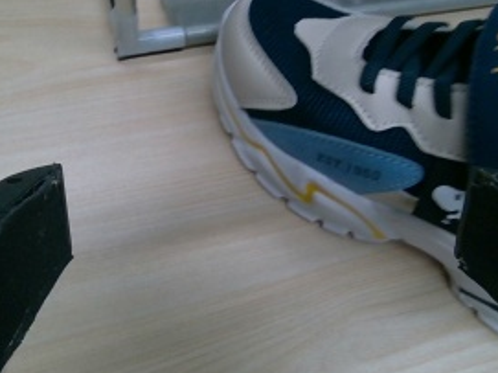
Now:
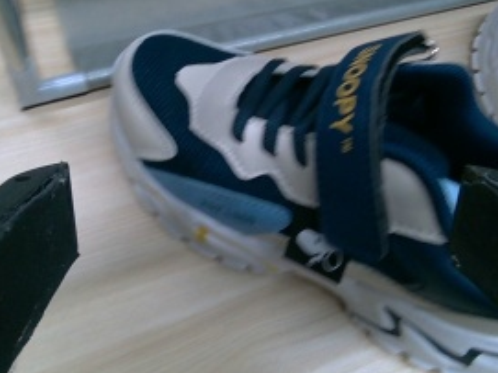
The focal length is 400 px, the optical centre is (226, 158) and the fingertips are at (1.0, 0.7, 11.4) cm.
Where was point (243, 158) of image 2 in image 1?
[372, 110]
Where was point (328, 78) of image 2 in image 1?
[472, 30]
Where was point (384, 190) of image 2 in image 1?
out of view
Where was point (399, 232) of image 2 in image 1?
out of view
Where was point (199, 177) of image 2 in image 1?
[320, 128]
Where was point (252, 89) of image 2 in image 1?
[382, 42]
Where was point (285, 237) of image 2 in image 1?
[412, 196]
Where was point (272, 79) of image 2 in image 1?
[401, 34]
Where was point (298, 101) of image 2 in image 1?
[433, 56]
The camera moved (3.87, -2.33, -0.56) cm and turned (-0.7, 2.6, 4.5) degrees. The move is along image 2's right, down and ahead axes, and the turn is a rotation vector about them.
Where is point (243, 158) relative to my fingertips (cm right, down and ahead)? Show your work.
Same point in image 1: (372, 110)
Lens distortion: small
Corrected for the turn = (372, 110) rotated by (0.7, -2.6, -4.5) degrees = (348, 95)
Disparity in x = 348 - 243 = 105 px
Pixels from centre = 348 - 226 = 122 px
Depth = (focal length * move right - pixels from centre * move ahead) / disparity = (400 * 3.87 - 122 * (-0.56)) / 105 = (1548 - (-68.32)) / 105 = 1616.32 / 105 = 15.4 cm
Right of the camera = (x - centre x) * depth / focal length = (243 - 226) * 15.4 / 400 = 0.7 cm
Down from the camera = (y - centre y) * depth / focal length = (158 - 158) * 15.4 / 400 = 0.0 cm
From the fingertips = (right, down, depth) - fingertips = (0.7, 0.0, 15.4) - (1.0, 0.7, 11.4) = (-0.3, -0.7, 4.0) cm
Between the fingers? no
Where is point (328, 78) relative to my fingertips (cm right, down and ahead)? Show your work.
Same point in image 1: (472, 30)
Lens distortion: small
Corrected for the turn = (472, 30) rotated by (0.7, -2.6, -4.5) degrees = (438, 10)
Disparity in x = 438 - 328 = 110 px
Pixels from centre = 438 - 226 = 212 px
Depth = (focal length * move right - pixels from centre * move ahead) / disparity = (400 * 3.87 - 212 * (-0.56)) / 110 = (1548 - (-118.72)) / 110 = 1666.72 / 110 = 15.2 cm
Right of the camera = (x - centre x) * depth / focal length = (328 - 226) * 15.2 / 400 = 3.9 cm
Down from the camera = (y - centre y) * depth / focal length = (78 - 158) * 15.2 / 400 = -3.0 cm
From the fingertips = (right, down, depth) - fingertips = (3.9, -3.0, 15.2) - (1.0, 0.7, 11.4) = (2.9, -3.7, 3.8) cm
Between the fingers? no
